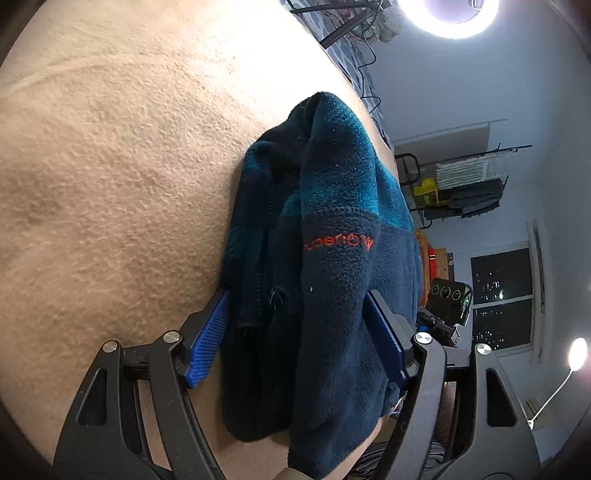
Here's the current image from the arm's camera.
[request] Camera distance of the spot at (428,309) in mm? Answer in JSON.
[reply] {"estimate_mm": 369}
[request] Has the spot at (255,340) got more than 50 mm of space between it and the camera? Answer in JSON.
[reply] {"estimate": true}
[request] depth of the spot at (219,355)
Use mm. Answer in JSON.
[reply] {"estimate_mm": 115}
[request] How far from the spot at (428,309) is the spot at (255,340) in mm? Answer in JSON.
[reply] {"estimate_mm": 385}
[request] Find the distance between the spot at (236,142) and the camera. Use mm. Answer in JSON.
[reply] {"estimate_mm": 152}
